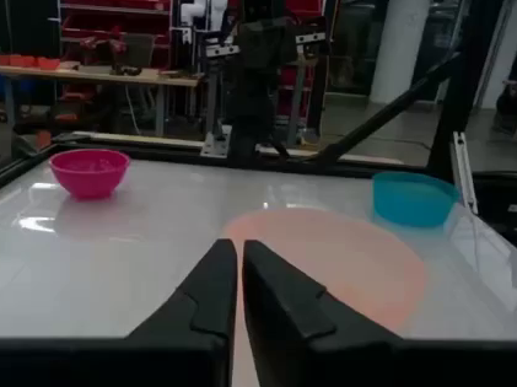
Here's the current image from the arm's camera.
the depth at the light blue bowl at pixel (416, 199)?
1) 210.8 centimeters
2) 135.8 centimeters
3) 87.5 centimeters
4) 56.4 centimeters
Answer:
4
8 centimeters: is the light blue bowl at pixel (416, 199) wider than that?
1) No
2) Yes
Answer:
2
